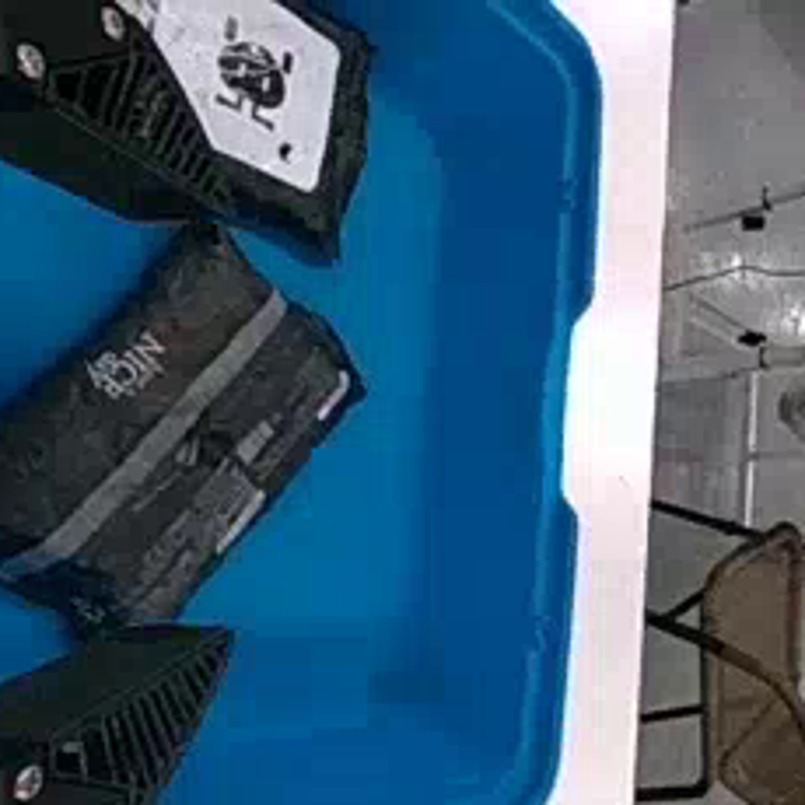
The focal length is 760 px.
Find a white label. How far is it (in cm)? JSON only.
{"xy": [253, 61], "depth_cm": 25.1}
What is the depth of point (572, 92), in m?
0.330
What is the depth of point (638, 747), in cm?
191.3
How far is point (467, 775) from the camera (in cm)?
28.0
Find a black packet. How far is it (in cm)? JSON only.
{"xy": [141, 456], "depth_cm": 21.6}
